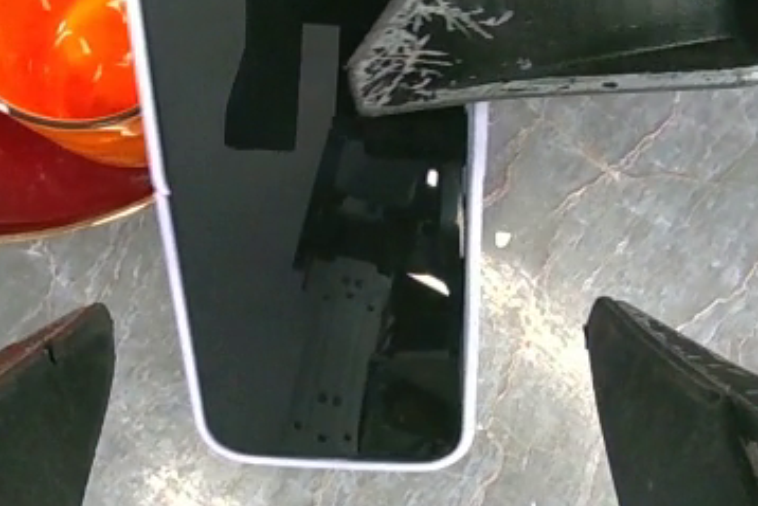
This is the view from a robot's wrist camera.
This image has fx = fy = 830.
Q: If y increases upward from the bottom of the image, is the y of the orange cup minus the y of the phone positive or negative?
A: positive
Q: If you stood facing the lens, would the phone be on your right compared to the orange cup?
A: no
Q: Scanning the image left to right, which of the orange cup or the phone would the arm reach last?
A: the phone
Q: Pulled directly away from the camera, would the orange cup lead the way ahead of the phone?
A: yes
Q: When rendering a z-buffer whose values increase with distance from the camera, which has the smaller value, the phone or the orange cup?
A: the phone
